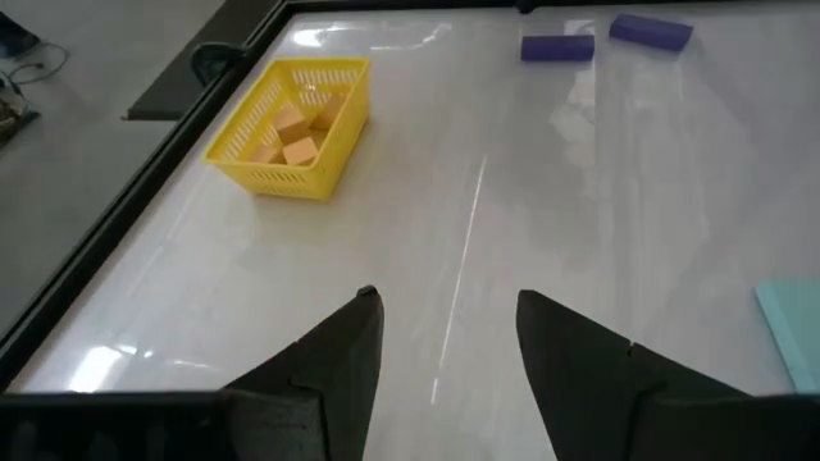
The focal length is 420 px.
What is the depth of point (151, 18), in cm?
284.1
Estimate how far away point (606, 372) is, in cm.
6.5
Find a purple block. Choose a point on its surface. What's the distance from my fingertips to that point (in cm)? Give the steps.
Where the fingertips would meet: pixel (452, 307), depth ~ 11.0 cm
Purple block: pixel (654, 32), depth ~ 43.0 cm
Ahead = object depth - fingertip depth = 43.0 - 11.0 = 32.0 cm
Right of the fingertips ~ 24.1 cm
Down from the fingertips ~ -23.0 cm
Straight-line distance = sqrt(ahead**2 + right**2 + down**2) = sqrt(32.0**2 + 24.1**2 + (-23.0)**2) = 46.2 cm
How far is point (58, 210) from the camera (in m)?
1.838
